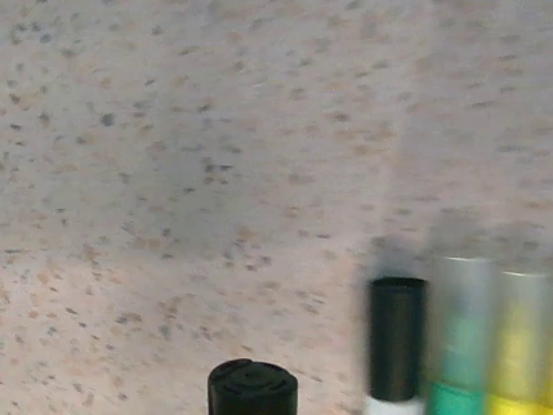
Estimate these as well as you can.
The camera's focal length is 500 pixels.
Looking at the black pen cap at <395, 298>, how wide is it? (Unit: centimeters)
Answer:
Somewhere near 1.4 cm.
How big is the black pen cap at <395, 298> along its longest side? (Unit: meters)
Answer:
0.032 m or so.
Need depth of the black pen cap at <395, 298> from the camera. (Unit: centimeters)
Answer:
12.7 cm from the camera.
